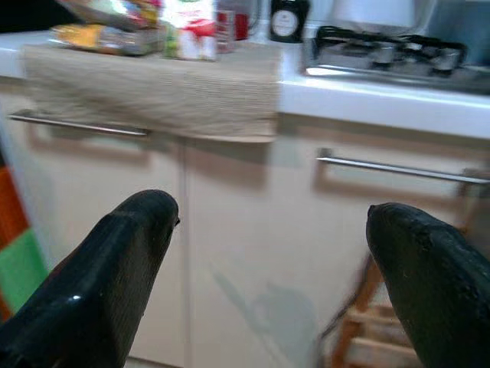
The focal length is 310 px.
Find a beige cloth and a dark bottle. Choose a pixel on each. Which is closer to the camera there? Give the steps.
Beige cloth: at (223, 100), depth: about 36.7 cm
Dark bottle: at (288, 13), depth: about 68.5 cm
Compare the depths: 36.7 < 68.5
Closer: beige cloth
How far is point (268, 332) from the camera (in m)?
0.611
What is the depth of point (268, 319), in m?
0.589
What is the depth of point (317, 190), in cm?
42.8
